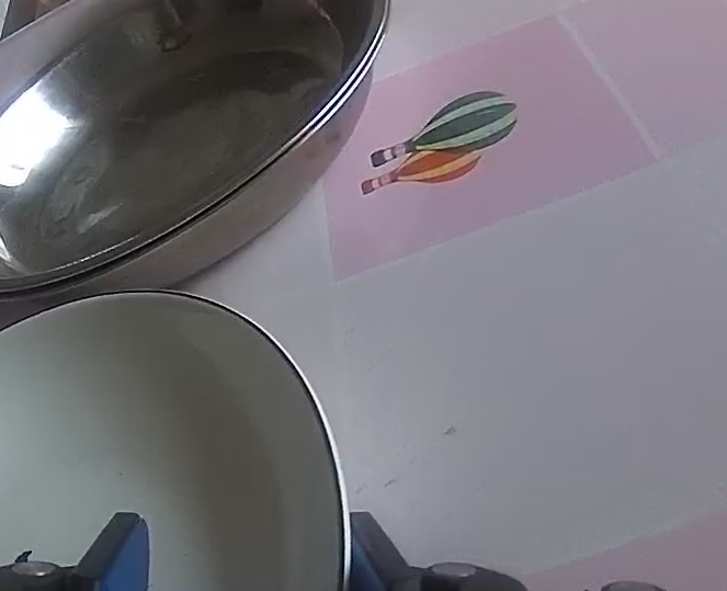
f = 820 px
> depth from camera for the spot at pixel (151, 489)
17.4 centimeters
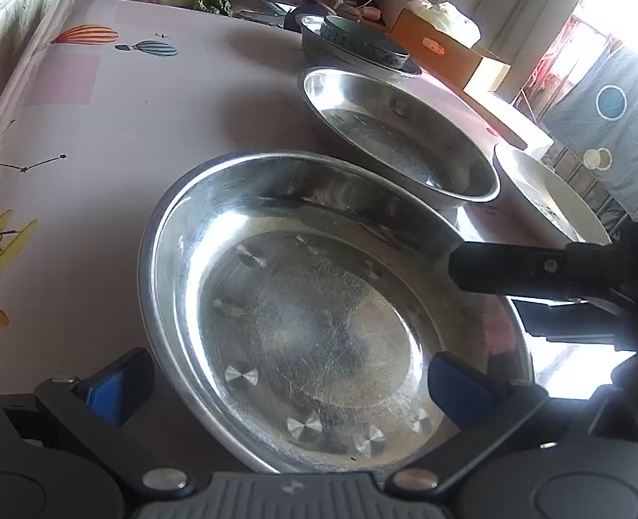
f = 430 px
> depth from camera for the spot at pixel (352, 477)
6.2 centimeters
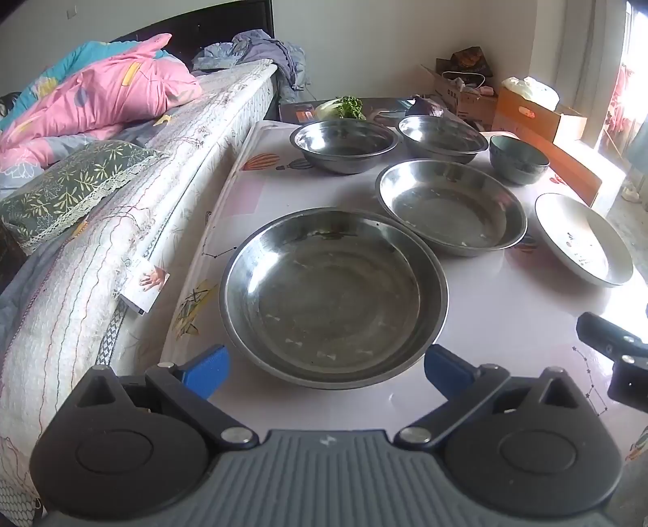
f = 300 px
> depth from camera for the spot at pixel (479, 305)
27.2 centimeters
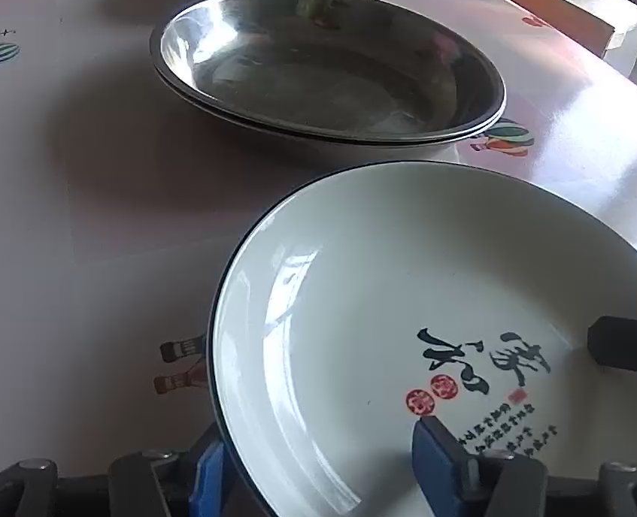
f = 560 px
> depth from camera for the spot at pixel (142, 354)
18.6 centimeters
